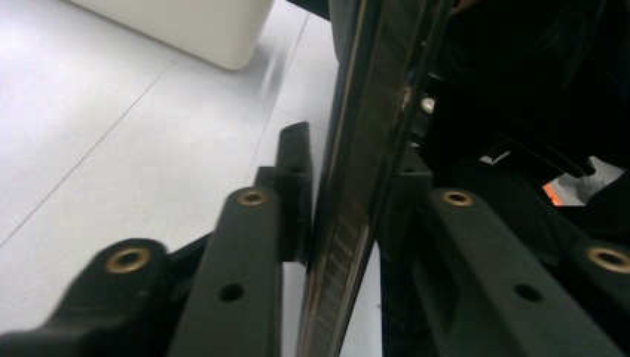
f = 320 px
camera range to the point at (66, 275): 0.149 m
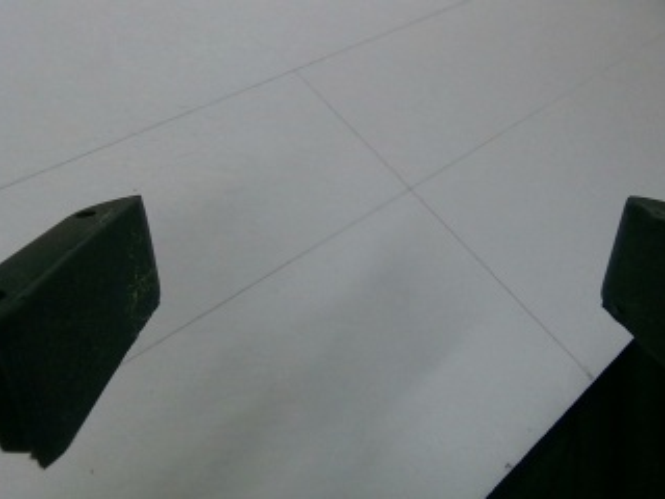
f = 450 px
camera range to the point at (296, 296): 0.175 m
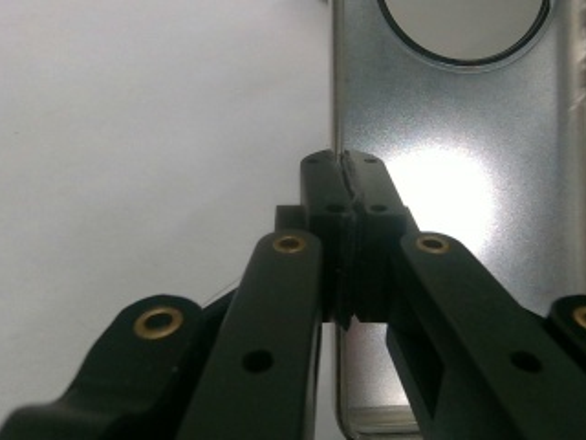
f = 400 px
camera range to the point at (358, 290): 0.085 m
